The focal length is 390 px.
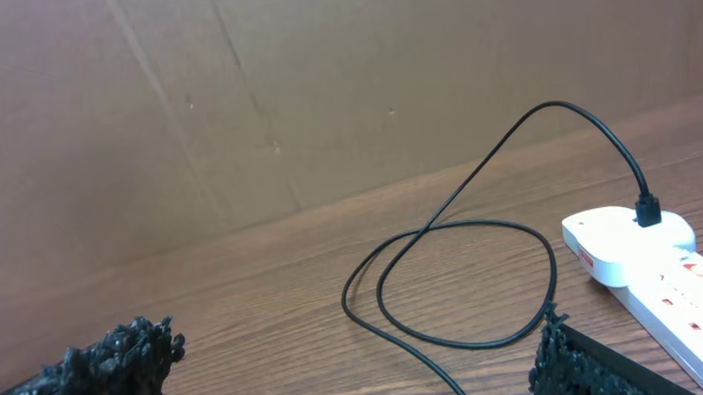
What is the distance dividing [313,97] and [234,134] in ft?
0.469

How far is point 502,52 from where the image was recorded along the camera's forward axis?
545 millimetres

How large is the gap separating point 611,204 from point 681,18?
1.071ft

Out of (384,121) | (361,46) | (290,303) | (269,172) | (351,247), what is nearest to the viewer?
(290,303)

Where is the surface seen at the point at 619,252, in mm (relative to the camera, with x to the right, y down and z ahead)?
(190, 39, 267)

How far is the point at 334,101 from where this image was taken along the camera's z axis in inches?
23.16

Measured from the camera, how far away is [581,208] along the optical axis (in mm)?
408

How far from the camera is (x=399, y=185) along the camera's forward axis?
626mm

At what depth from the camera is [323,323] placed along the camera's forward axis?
389 mm

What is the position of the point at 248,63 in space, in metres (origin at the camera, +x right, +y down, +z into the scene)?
(-0.153, -0.199, 0.572)

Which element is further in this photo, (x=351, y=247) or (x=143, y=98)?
(x=143, y=98)

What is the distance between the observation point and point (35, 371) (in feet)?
1.632

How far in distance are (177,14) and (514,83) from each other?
49.6cm

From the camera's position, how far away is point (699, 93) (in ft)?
1.802

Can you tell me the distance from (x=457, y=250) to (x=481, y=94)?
27.2cm

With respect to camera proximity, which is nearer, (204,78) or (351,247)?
(351,247)

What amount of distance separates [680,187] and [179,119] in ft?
2.172

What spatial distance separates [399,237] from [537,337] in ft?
0.709

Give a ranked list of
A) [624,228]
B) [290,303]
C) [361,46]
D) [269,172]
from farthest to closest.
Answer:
[269,172], [361,46], [290,303], [624,228]

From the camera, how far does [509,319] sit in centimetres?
31.6

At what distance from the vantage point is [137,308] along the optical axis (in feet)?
1.817

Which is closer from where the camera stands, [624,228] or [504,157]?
[624,228]

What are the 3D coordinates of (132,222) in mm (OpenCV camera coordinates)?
(-397, 46, 696)
